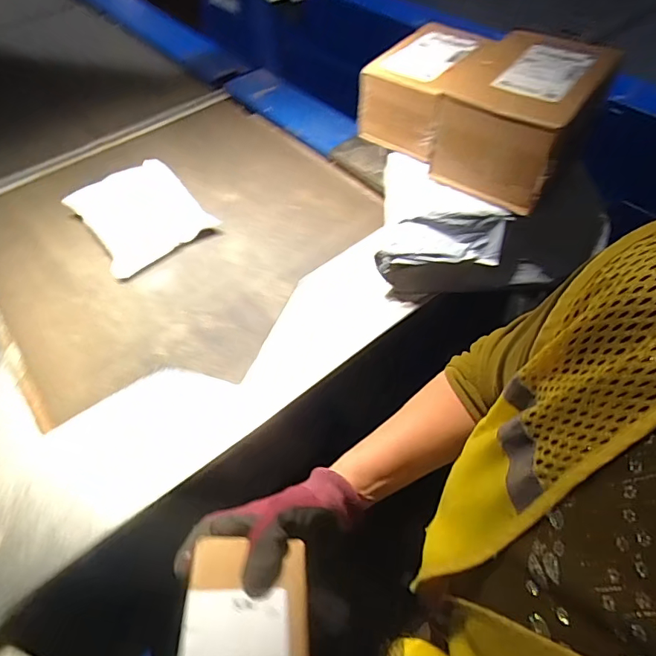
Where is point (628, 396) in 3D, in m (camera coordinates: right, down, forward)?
(0.148, 0.034, 0.235)

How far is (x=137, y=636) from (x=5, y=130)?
1207 mm

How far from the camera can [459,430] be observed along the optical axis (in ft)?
1.49

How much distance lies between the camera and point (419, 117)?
594 millimetres

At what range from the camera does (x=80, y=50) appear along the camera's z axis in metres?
1.24

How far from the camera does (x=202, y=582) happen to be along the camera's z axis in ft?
1.16

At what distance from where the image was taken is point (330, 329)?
2.158 ft

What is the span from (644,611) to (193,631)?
275 millimetres

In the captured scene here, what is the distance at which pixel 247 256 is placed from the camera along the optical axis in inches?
30.92

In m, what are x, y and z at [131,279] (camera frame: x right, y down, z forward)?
(-0.311, -0.077, 0.752)

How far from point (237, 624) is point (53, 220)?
798mm

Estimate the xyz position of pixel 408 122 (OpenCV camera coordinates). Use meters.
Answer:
(0.103, -0.263, 0.610)

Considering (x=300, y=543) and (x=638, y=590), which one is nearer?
(x=638, y=590)

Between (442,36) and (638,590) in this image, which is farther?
(442,36)

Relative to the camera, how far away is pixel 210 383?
61.5cm

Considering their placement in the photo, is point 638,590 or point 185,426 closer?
point 638,590

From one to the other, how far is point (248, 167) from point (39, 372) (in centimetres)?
52.3

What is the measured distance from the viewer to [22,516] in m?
0.51

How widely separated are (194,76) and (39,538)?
106.8 centimetres

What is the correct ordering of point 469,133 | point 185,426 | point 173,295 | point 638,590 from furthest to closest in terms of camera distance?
point 173,295 > point 185,426 > point 469,133 > point 638,590

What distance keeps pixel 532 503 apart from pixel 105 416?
1.645 feet

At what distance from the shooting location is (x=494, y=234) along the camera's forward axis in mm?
590

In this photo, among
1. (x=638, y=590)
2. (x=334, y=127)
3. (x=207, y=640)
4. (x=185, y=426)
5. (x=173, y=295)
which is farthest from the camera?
(x=334, y=127)
